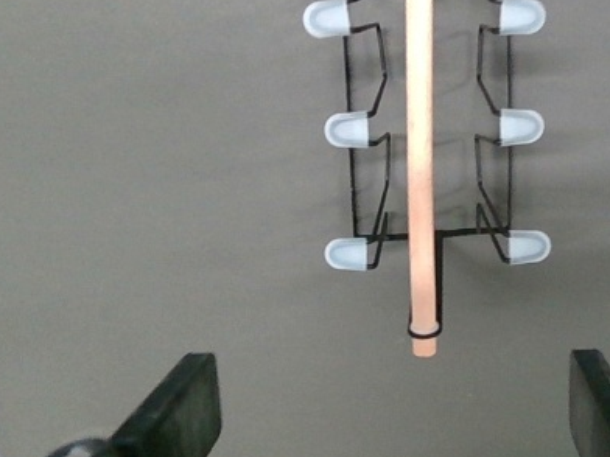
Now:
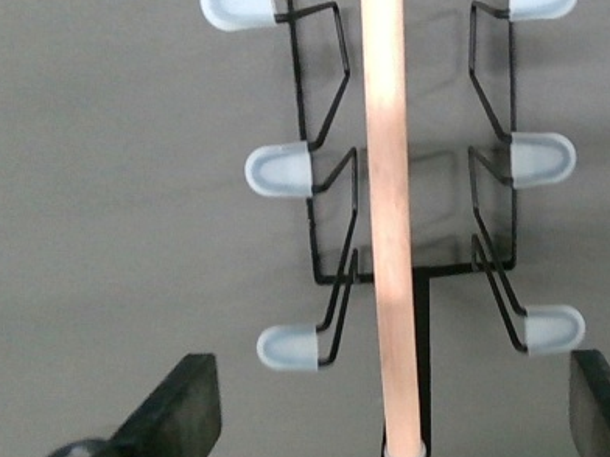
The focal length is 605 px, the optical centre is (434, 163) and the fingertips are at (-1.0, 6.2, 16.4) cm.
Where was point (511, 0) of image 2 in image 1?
[501, 21]
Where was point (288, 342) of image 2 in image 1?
[346, 250]
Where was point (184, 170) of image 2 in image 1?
[257, 147]
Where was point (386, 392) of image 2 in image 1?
[413, 282]
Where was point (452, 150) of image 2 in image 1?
[462, 137]
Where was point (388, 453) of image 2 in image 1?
[413, 325]
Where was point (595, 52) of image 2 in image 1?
[573, 64]
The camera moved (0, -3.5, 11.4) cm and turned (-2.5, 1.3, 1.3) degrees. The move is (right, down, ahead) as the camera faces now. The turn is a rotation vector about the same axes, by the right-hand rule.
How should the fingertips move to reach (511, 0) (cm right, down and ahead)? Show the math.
In image 1: (501, 21)
Lens distortion: small
Corrected for the turn = (501, 21) rotated by (2.5, -1.3, -1.3) degrees = (484, -8)
Parallax in x = 484 - 511 = -27 px
Pixels from centre = 484 - 434 = 50 px
Depth = (focal length · move right - pixels from centre · move ahead) / parallax = (605 · 0 - 50 · 11.4) / (-27) = (0 - 570) / (-27) = -570 / (-27) = 21.1 cm
Right of the camera = (x - centre x) · depth / focal length = (511 - 434) · 21.1 / 605 = 2.7 cm
Down from the camera = (y - centre y) · depth / focal length = (0 - 163) · 21.1 / 605 = -5.7 cm
From the fingertips = (right, down, depth) - fingertips = (2.7, -5.7, 21.1) - (-1.0, 6.2, 16.4) = (3.7, -11.9, 4.7) cm
Between the fingers? no
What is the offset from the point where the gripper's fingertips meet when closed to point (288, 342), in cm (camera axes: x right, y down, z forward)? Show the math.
In image 1: (346, 250)
Lens distortion: small
Corrected for the turn = (346, 250) rotated by (2.5, -1.3, -1.3) degrees = (334, 226)
Parallax in y = 226 - 342 = -116 px
Pixels from centre = 226 - 163 = 63 px
Depth = (focal length · move down - pixels from centre · move ahead) / parallax = (605 · (-3.5) - 63 · 11.4) / (-116) = (-2117.5 - 718.2) / (-116) = -2835.7 / (-116) = 24.4 cm
Right of the camera = (x - centre x) · depth / focal length = (288 - 434) · 24.4 / 605 = -5.9 cm
Down from the camera = (y - centre y) · depth / focal length = (342 - 163) · 24.4 / 605 = 7.2 cm
From the fingertips = (right, down, depth) - fingertips = (-5.9, 7.2, 24.4) - (-1.0, 6.2, 16.4) = (-4.9, 1.0, 8.0) cm
Between the fingers? no
